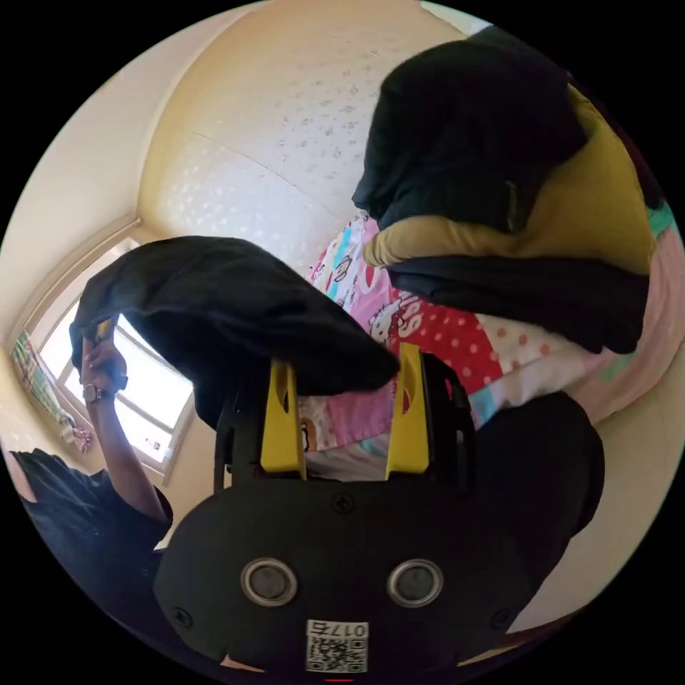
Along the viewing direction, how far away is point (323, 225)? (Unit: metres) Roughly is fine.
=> 1.4 m
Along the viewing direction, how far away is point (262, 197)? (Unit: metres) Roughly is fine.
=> 1.3 m
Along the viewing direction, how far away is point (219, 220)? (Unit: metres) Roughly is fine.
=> 1.5 m
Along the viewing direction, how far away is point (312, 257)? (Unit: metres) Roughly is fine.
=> 1.7 m
